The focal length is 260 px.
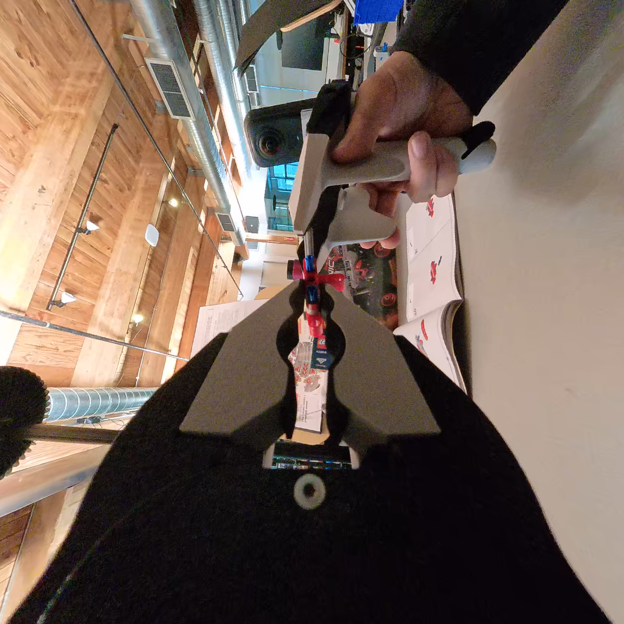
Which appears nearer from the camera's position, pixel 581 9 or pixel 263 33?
pixel 581 9

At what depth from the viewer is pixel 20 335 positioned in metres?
2.39

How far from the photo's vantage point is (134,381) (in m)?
4.07

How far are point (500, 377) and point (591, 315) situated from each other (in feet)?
0.26

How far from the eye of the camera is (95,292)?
126.53 inches

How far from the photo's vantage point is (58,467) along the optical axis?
2133 millimetres

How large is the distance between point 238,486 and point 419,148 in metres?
0.19

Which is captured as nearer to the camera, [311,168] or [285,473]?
[285,473]

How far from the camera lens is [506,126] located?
0.722 feet

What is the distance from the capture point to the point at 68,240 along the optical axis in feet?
9.21

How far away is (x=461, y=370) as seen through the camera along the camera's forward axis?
25.5 centimetres

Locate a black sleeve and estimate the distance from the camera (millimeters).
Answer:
(473, 44), 150 millimeters

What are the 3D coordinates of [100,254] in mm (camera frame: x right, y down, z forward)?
(-2627, -718, 3258)

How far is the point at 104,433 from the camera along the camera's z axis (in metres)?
0.86

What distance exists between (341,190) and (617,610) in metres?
0.28

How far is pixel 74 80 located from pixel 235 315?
366.8cm

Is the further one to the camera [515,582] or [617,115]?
[617,115]

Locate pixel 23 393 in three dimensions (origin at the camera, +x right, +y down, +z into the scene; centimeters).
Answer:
(-103.9, 29.2, 94.2)
